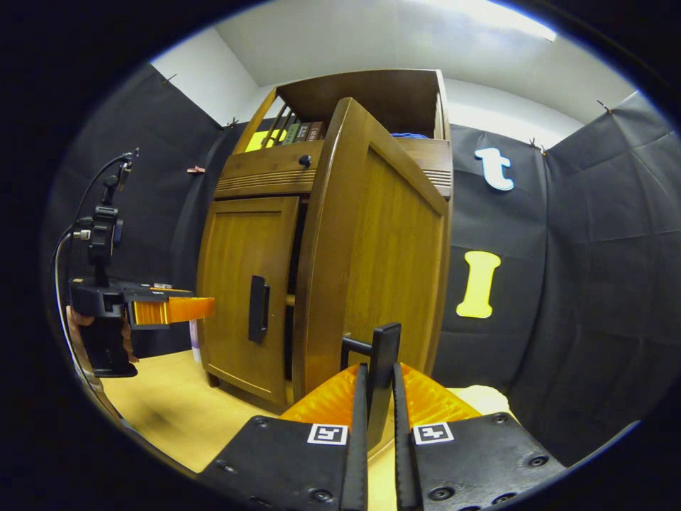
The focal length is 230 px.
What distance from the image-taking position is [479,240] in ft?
2.738

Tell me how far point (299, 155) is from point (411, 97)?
0.494 meters

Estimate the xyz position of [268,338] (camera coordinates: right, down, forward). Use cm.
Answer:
(-15.3, 18.9, 42.2)

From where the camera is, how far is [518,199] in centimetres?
78.9

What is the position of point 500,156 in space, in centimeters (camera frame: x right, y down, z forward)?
(77.0, -58.0, 82.6)

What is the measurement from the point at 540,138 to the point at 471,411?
5.268ft

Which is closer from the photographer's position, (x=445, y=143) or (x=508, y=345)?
(x=445, y=143)

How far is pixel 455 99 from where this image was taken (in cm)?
98.3

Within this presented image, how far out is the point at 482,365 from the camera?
0.774 meters

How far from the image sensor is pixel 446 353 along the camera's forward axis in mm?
831

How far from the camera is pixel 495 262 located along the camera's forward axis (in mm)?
805

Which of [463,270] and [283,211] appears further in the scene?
[463,270]

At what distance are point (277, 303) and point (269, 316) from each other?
0.037m

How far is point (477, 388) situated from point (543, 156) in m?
1.304

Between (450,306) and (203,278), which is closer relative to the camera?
(203,278)

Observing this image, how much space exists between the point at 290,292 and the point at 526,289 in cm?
95.9

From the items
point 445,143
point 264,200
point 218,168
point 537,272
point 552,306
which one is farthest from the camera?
point 218,168

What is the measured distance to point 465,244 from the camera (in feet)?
2.797

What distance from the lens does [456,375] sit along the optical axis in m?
0.804

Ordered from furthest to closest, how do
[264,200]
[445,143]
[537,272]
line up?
[537,272], [264,200], [445,143]

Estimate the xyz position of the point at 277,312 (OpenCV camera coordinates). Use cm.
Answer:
(-12.7, 12.4, 42.0)

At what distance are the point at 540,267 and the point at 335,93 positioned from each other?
3.880ft

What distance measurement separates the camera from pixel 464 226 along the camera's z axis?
0.860 metres
